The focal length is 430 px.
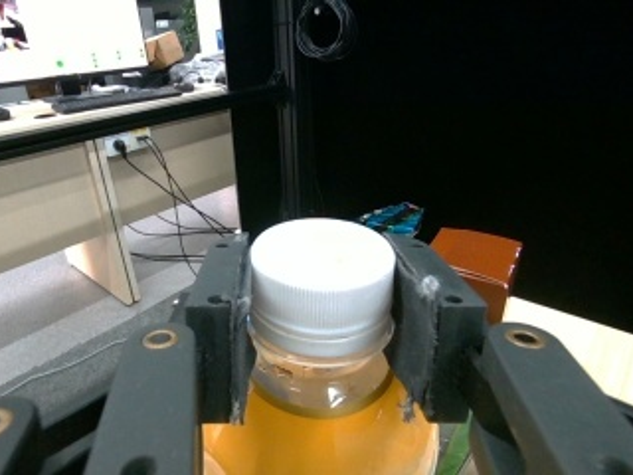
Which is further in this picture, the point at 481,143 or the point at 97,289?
the point at 97,289

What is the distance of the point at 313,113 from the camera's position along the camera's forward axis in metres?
1.347

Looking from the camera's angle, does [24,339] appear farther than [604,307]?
Yes

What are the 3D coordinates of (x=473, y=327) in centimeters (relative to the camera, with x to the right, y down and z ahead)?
(2.6, 1.5, 7.3)

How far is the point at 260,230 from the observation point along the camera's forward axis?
150.8 cm

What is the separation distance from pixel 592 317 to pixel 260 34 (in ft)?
3.758

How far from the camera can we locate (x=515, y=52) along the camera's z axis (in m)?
0.989

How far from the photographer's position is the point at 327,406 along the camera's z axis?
8.1cm

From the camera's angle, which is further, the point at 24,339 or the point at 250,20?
the point at 24,339

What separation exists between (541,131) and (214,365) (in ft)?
3.648

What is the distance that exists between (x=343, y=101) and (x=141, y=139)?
2.239ft

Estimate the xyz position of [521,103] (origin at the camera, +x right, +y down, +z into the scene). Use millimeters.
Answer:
(464, -305, 1019)

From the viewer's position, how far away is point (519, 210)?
43.69 inches

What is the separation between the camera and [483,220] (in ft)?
3.846

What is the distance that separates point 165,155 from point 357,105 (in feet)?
2.361

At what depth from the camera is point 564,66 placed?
948 mm

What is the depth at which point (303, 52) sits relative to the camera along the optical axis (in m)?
1.208

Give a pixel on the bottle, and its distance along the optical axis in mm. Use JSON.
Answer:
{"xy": [323, 396], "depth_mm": 81}
